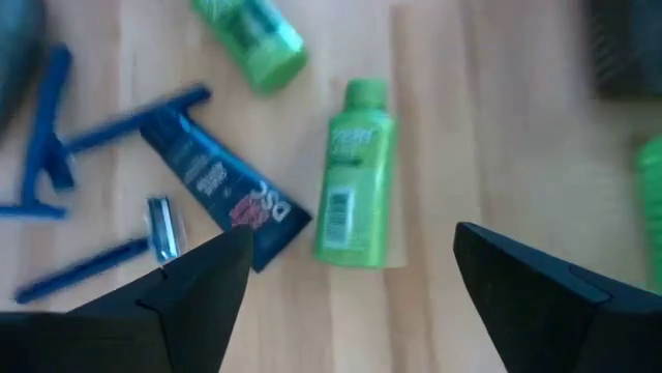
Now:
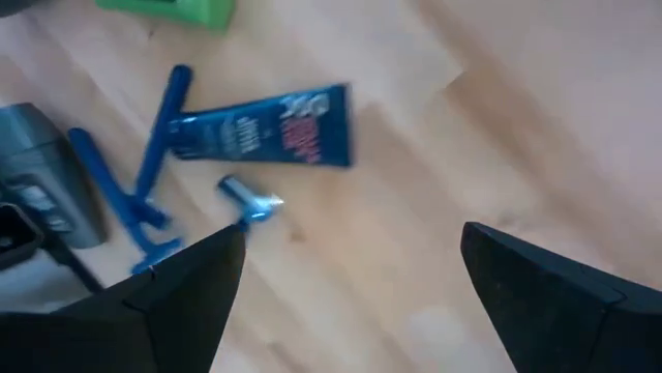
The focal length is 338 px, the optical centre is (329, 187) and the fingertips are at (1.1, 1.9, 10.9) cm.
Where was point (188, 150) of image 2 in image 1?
[160, 142]
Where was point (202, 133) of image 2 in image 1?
[182, 143]
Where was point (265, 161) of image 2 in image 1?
[207, 210]
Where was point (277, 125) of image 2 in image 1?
[240, 194]
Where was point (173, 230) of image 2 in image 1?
[68, 199]
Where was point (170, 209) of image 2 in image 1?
[82, 179]
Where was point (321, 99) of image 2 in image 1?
[283, 209]
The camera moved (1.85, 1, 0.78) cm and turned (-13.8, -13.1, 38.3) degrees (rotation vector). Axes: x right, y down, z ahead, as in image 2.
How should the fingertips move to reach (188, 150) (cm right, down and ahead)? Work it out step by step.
In image 1: (160, 142)
Lens distortion: small
Without the rotation = (160, 142) rotated by (13.8, 13.1, -38.3) degrees = (223, 155)
Parallax in x = 223 − 188 = 35 px
Pixels from centre = 223 − 329 = -106 px
Depth = (focal length × move right − pixels from centre × move ahead) / parallax = (338 × 1.85 − (-106) × 0.78) / 35 = (625.3 − (-82.68)) / 35 = 707.98 / 35 = 20.2 cm
Right of the camera = (x − centre x) × depth / focal length = (188 − 329) × 20.2 / 338 = -8.4 cm
Down from the camera = (y − centre y) × depth / focal length = (150 − 187) × 20.2 / 338 = -2.2 cm
Offset = (right, down, depth) − fingertips = (-8.4, -2.2, 20.2) − (1.1, 1.9, 10.9) = (-9.5, -4.1, 9.3) cm
Between the fingers? no
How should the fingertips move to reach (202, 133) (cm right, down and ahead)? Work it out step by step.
In image 1: (182, 143)
Lens distortion: small
Without the rotation = (182, 143) rotated by (13.8, 13.1, -38.3) degrees = (238, 143)
Parallax in x = 238 − 202 = 36 px
Pixels from centre = 238 − 329 = -91 px
Depth = (focal length × move right − pixels from centre × move ahead) / parallax = (338 × 1.85 − (-91) × 0.78) / 36 = (625.3 − (-70.98)) / 36 = 696.28 / 36 = 19.3 cm
Right of the camera = (x − centre x) × depth / focal length = (202 − 329) × 19.3 / 338 = -7.3 cm
Down from the camera = (y − centre y) × depth / focal length = (133 − 187) × 19.3 / 338 = -3.1 cm
Offset = (right, down, depth) − fingertips = (-7.3, -3.1, 19.3) − (1.1, 1.9, 10.9) = (-8.4, -5.0, 8.4) cm
Between the fingers? no
